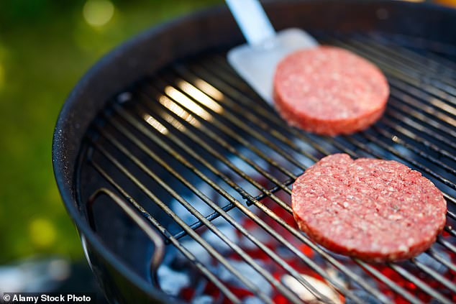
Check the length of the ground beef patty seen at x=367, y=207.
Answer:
~0.108m
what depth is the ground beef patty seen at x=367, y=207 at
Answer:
~0.481m
